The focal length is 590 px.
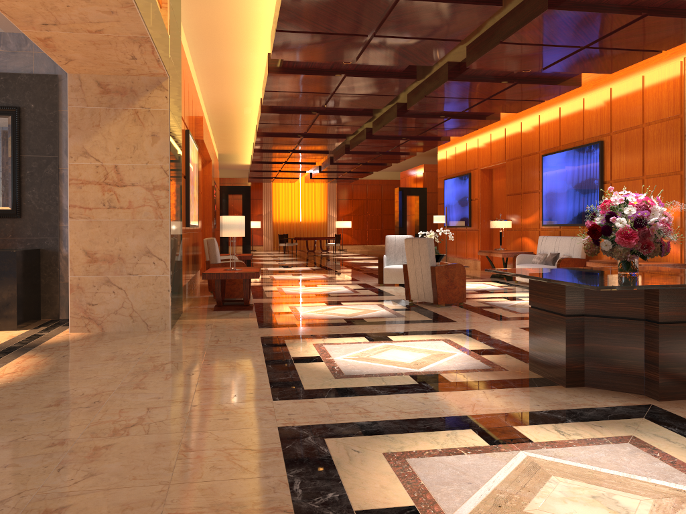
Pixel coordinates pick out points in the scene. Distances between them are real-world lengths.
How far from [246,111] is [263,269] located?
4.25m

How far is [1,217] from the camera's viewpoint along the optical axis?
707cm

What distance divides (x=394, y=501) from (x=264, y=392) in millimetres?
1747

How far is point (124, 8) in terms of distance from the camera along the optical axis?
4.41 metres

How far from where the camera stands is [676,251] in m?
8.44

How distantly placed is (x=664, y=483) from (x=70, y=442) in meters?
2.80

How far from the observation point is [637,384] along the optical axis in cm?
387

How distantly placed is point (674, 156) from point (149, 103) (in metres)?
7.13

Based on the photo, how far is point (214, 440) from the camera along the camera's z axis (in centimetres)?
305

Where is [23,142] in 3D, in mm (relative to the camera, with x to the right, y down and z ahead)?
(-3849, -1097, 7143)

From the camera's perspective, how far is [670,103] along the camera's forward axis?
8.55 metres

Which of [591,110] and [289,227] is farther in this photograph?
[289,227]

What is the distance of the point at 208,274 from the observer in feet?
24.8

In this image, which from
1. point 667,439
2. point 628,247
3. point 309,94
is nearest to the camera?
point 667,439

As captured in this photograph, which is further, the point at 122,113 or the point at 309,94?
the point at 309,94

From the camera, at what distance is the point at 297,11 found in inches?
235

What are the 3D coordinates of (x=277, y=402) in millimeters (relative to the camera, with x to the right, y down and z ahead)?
(-409, 1062, 3719)

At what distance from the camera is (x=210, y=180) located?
14.2 metres

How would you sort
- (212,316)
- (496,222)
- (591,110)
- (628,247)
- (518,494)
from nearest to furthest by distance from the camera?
(518,494) < (628,247) < (212,316) < (591,110) < (496,222)

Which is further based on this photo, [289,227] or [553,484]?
[289,227]

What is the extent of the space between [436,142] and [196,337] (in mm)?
10470

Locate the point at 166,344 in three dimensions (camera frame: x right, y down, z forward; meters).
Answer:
(-1.67, 1.05, 5.63)

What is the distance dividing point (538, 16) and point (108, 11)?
4177 millimetres
